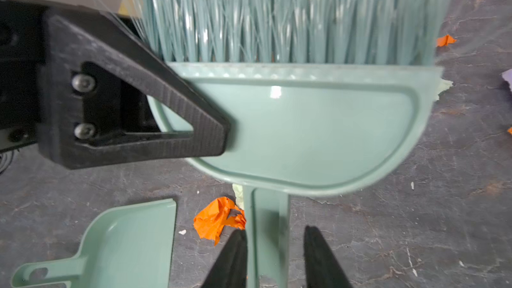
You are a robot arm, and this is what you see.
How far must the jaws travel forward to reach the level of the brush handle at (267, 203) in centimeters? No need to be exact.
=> 1 cm forward.
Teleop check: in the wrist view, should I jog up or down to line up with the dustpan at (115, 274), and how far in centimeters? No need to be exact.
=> Around 24 cm down, I think.
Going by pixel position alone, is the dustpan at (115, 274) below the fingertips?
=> Yes.
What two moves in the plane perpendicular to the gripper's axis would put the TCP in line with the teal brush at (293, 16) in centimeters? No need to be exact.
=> Move the gripper 1 cm to the right and 8 cm up.
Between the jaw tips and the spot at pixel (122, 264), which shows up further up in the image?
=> In the image, the jaw tips appear further up.
